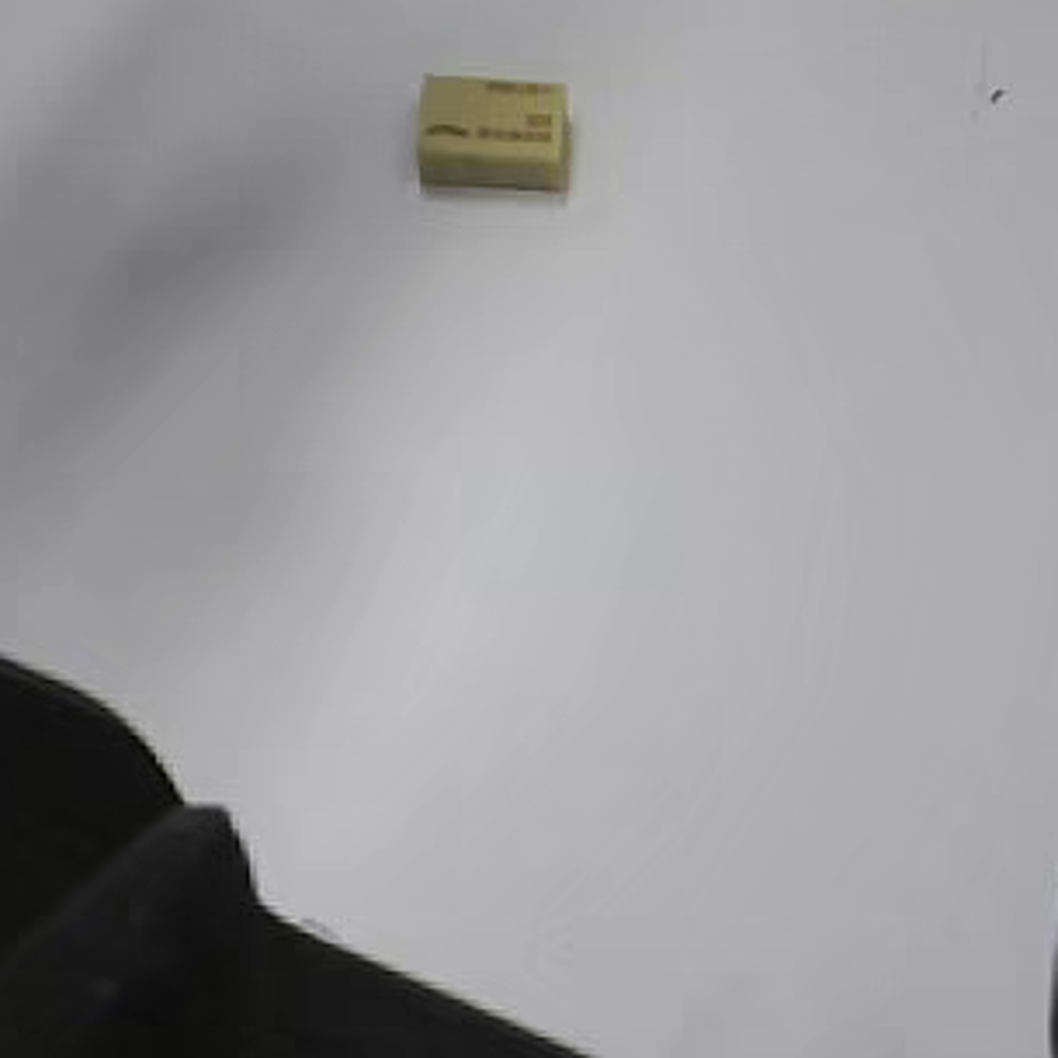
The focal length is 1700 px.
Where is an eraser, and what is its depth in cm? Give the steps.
Position in the image: (494, 133)
Edges: (421, 130), (567, 137)
Size in pixels = sqrt((567 - 421)**2 + (137 - 130)**2) = 146 px
Physical size ~ 3.1 cm
Depth = focal length * physical size / size in pixels = 1700 * 3.1 / 146 = 36.1 cm
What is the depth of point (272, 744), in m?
0.323
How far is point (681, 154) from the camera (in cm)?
38.0
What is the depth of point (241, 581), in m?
0.336
